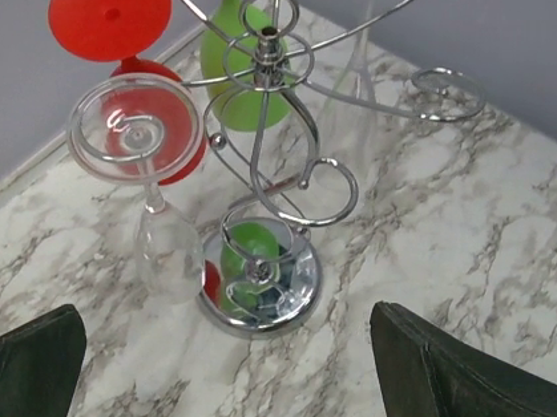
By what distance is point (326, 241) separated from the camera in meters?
0.630

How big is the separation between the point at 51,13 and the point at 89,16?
23 millimetres

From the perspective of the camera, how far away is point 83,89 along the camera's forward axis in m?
0.705

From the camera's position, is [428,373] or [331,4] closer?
[428,373]

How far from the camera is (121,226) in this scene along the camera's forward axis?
62.7cm

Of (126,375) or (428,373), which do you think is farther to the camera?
(126,375)

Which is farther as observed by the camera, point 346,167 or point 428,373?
point 346,167

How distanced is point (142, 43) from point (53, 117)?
434 millimetres

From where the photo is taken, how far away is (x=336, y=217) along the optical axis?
24.64 inches

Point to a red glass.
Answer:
(109, 8)

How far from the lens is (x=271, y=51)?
12.55 inches

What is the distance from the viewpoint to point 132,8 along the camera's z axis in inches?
12.72

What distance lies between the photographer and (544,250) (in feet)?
2.093

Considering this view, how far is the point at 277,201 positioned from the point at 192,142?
1.269 ft

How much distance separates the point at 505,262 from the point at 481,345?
0.375 ft

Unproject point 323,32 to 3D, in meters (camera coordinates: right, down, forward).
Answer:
(0.068, -0.269, 0.826)

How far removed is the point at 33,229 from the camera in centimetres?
61.9

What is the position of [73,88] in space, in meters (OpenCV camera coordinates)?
(-0.272, -0.159, 0.689)
